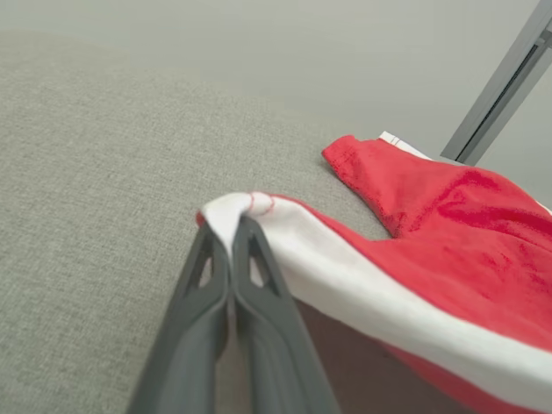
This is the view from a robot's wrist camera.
Work out how far the spot at pixel [273, 51] is from the camera's viewpoint.
A) 1.801 m
B) 0.700 m
C) 1.123 m
B) 0.700 m
distance from camera to the spot at pixel [182, 92]?
A) 0.217 m
B) 0.373 m
B) 0.373 m
For the log: distance between the spot at pixel [445, 19] and the spot at pixel [453, 89]?
A) 0.014 m
B) 0.028 m
C) 0.109 m
D) 0.055 m
C) 0.109 m
Checking: how far is the spot at pixel [206, 84] from my camera right now?
A) 0.058 m
B) 0.111 m
C) 0.212 m
D) 0.404 m
D) 0.404 m
Estimate depth: the spot at pixel [453, 89].
A) 0.420 m
B) 0.149 m
C) 0.706 m
D) 0.250 m
C) 0.706 m
If I'm looking through this camera, how far away is the spot at pixel [509, 31]?
A) 0.654 m
B) 1.172 m
A) 0.654 m
Depth check: is the spot at pixel [72, 294] in front of the spot at pixel [445, 19] from the camera's point of view?
A) Yes
B) No
A) Yes
